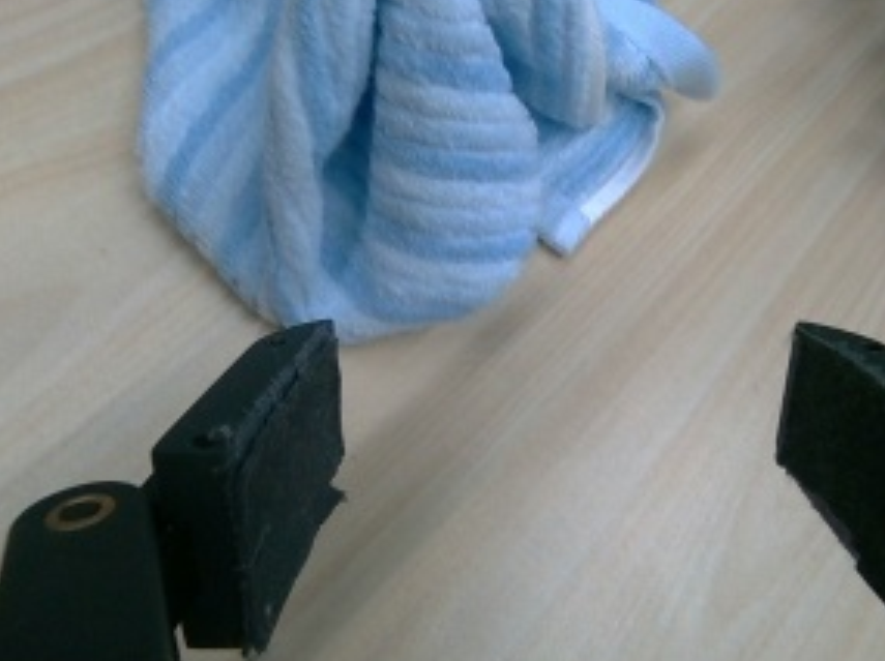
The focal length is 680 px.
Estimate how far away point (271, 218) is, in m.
0.148
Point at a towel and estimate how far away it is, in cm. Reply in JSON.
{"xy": [420, 122], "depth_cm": 13.8}
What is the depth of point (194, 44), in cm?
16.8
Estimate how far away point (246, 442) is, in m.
0.071
